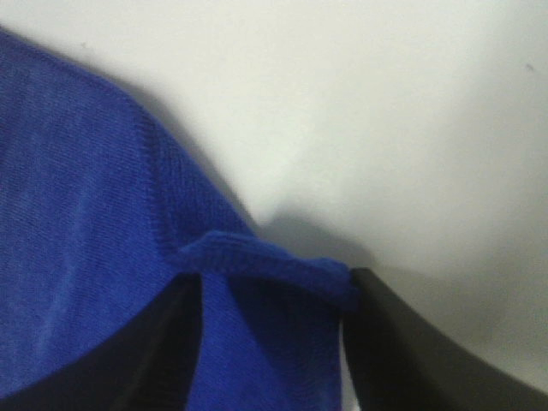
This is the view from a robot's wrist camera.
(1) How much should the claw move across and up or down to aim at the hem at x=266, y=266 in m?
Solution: 0.002m left; 0.013m up
